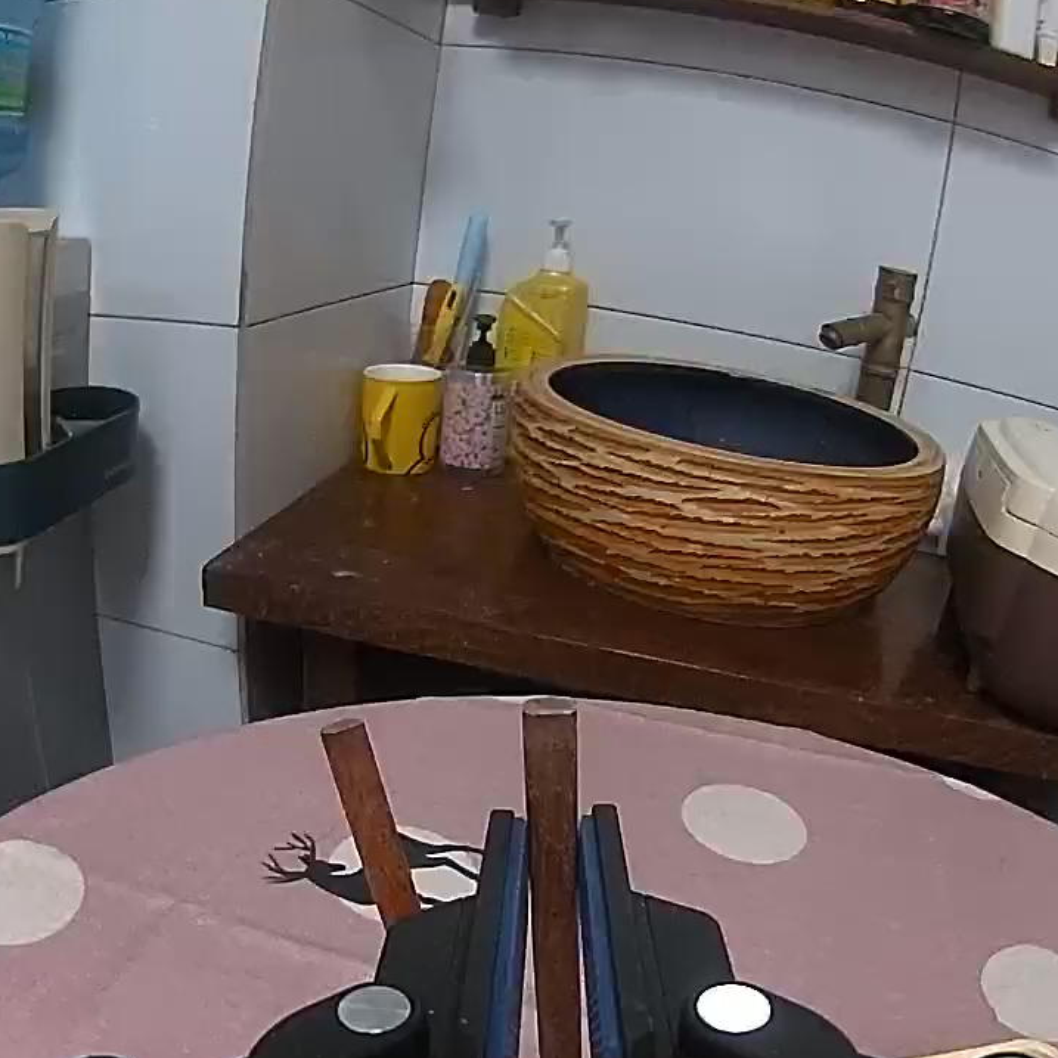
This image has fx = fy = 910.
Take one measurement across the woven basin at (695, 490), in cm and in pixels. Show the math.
Actual span ≈ 33.7 cm
Opposite edges: (512, 450), (922, 537)
Span in the image = √((922 − 512)² + (537 − 450)²) = 419 px
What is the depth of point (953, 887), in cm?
44.5
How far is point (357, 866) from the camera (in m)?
0.413
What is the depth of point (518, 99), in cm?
91.4
